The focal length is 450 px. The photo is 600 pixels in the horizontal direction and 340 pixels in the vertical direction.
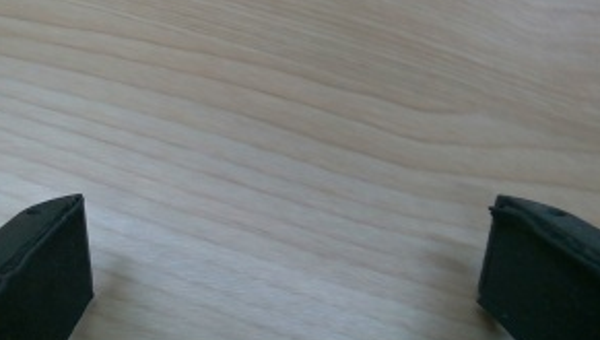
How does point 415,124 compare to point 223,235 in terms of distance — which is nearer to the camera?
point 223,235

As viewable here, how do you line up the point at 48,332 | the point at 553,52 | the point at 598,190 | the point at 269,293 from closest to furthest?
the point at 48,332 < the point at 269,293 < the point at 598,190 < the point at 553,52

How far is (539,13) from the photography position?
15.3cm

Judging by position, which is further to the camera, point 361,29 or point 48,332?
point 361,29

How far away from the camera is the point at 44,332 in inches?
2.55

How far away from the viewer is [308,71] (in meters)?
0.13

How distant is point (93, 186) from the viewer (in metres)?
0.11

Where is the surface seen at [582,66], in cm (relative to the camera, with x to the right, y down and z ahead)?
(8.3, -3.0, 14.4)

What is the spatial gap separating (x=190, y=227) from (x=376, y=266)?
0.05 meters

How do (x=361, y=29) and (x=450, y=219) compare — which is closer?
(x=450, y=219)

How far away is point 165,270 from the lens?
10.3 centimetres

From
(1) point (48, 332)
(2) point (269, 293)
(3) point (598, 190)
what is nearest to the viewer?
(1) point (48, 332)

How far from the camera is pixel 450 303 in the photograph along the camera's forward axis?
10.7 cm

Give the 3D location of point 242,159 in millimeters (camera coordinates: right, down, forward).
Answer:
(-16, -3, 119)

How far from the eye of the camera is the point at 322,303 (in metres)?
0.10

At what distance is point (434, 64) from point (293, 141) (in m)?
0.05

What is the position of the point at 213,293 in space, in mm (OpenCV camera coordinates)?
(-20, 29, 102)

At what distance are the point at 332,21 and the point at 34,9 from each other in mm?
95

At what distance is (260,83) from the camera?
0.13 meters

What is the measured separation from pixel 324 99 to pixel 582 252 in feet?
0.25

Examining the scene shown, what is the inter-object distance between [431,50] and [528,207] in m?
0.07

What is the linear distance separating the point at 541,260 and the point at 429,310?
0.118ft

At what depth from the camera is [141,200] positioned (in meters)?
0.11
